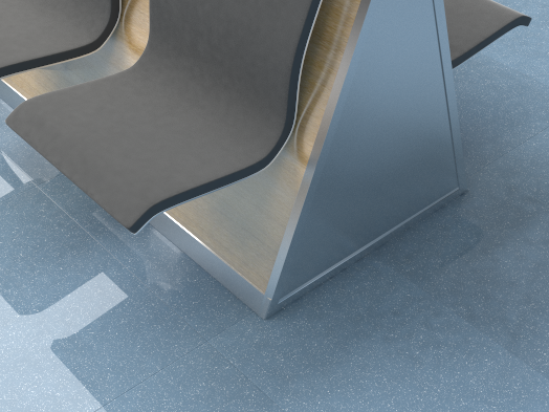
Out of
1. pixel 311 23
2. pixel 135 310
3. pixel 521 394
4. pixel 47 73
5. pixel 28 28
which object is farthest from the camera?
pixel 47 73

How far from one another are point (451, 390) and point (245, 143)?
0.69 metres

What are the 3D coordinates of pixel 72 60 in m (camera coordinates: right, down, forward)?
(-0.56, -0.40, 2.54)

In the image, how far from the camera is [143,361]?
204 cm

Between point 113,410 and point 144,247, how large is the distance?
0.50 metres

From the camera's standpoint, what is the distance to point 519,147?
2683mm

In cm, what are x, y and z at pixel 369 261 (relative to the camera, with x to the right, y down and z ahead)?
(23, 14, 230)

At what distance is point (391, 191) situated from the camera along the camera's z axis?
7.41 feet

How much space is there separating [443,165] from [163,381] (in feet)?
2.96

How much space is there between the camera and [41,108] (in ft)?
6.76

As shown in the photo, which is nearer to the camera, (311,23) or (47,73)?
(311,23)

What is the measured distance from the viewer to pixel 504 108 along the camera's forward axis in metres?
2.84

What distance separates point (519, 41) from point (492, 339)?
1381 mm

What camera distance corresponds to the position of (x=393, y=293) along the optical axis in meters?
2.22

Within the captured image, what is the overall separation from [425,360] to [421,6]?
2.51 feet

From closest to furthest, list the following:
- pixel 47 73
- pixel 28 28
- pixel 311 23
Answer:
pixel 311 23 < pixel 28 28 < pixel 47 73

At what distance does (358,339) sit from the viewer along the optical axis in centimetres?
210

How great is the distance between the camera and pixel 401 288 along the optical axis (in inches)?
87.8

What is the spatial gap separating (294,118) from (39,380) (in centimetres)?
79

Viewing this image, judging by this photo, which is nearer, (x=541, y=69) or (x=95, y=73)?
(x=95, y=73)

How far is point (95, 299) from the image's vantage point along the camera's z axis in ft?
7.15

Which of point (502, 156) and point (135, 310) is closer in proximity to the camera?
point (135, 310)

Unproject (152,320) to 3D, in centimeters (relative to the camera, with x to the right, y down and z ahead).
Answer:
(-28, 26, 213)
